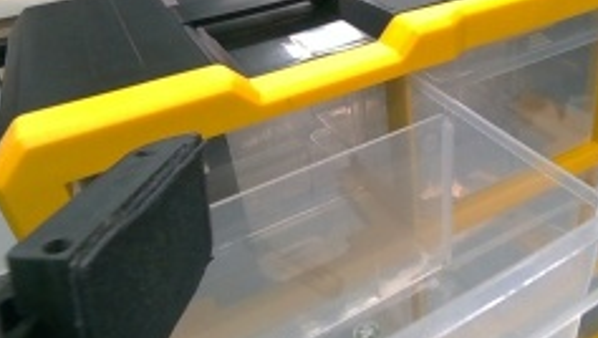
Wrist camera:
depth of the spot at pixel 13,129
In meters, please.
0.163 m.

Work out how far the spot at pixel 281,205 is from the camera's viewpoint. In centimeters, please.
17.3 cm.

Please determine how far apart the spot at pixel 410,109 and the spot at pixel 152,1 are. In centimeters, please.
12.9 cm.

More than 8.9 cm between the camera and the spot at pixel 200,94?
Yes.

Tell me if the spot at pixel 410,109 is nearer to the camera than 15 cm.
No.

